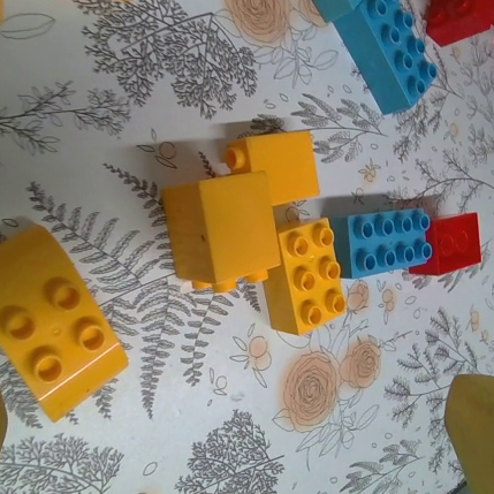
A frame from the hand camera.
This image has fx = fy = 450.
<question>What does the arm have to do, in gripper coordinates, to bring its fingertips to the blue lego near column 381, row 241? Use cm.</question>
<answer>right: 8.3 cm; down: 3.4 cm; forward: 13.9 cm</answer>
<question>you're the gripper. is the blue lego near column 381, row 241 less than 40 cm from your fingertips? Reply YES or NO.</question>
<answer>YES</answer>
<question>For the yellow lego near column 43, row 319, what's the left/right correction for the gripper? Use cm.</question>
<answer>left: 5.8 cm</answer>
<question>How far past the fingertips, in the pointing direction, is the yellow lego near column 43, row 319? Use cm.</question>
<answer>approximately 4.6 cm</answer>
